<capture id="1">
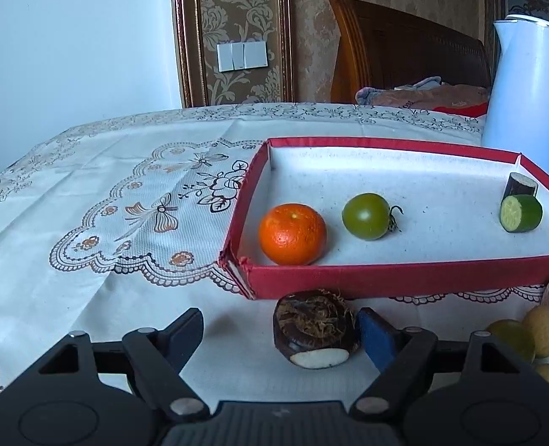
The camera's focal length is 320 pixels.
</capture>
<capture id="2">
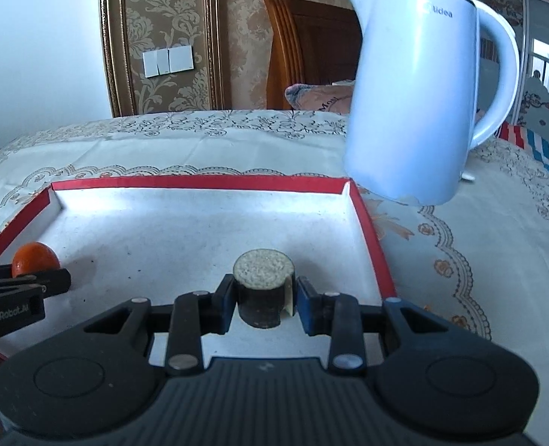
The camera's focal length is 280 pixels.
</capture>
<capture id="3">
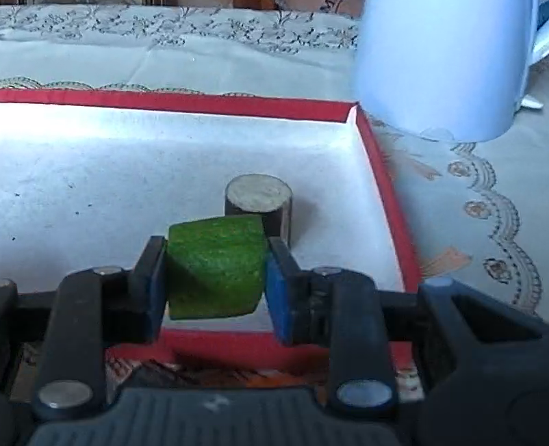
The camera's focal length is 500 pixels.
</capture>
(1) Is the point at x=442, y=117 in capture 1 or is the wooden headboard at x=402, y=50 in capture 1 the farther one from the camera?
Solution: The wooden headboard at x=402, y=50 in capture 1 is deeper.
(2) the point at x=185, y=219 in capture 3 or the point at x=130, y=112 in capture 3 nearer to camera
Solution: The nearer one is the point at x=185, y=219 in capture 3.
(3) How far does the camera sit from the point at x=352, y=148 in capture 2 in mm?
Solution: The point at x=352, y=148 in capture 2 sits about 305 millimeters away.
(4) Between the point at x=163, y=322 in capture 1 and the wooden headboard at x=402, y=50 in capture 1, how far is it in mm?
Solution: I'd say 1555 millimeters.
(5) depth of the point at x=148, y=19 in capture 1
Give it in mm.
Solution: 731 millimeters from the camera.
